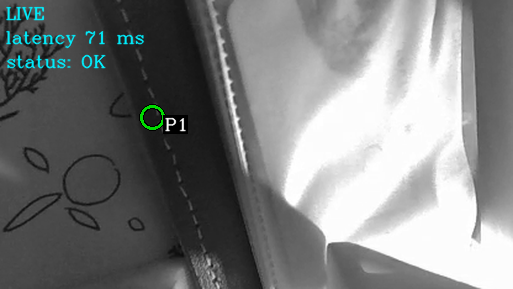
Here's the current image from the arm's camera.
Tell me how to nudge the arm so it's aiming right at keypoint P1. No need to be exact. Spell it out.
Left two centimetres; up three centimetres.
